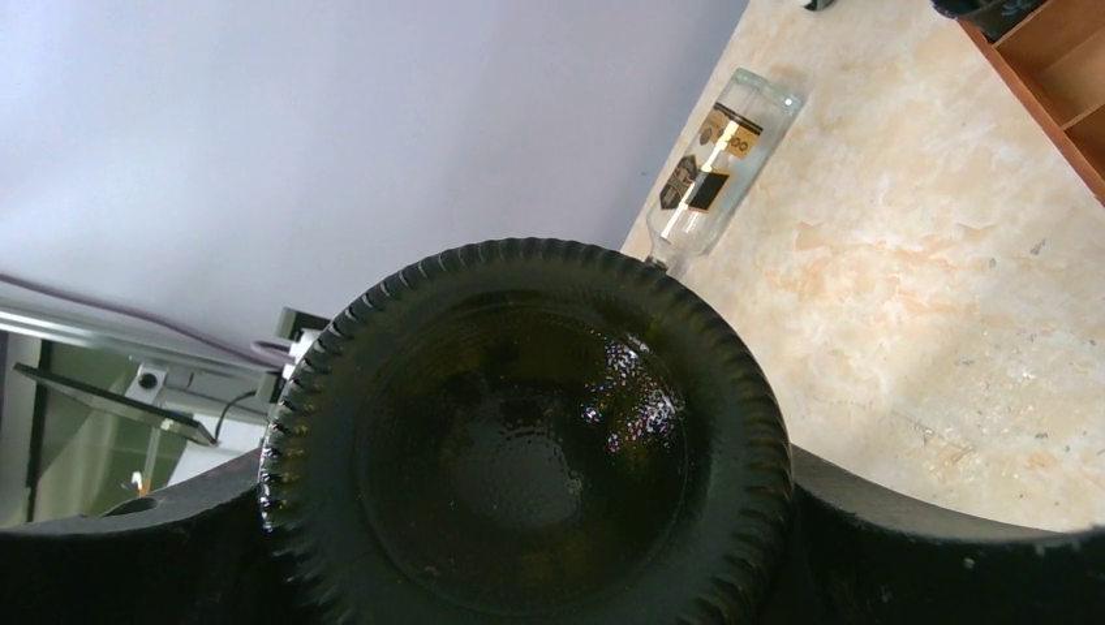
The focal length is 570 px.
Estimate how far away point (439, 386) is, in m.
0.090
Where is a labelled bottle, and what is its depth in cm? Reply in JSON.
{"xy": [753, 111], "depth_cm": 57.1}
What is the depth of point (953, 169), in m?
0.410
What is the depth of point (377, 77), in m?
0.716
